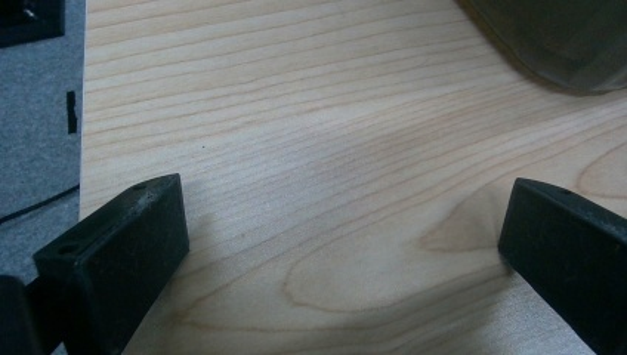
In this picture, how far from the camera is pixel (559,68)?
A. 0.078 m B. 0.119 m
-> B.
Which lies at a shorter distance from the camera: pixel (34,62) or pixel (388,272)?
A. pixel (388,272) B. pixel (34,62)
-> A.
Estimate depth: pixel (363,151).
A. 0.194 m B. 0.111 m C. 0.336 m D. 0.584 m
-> B.
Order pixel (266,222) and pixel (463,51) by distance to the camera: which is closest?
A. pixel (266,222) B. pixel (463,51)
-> A.
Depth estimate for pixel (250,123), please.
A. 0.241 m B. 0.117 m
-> B.
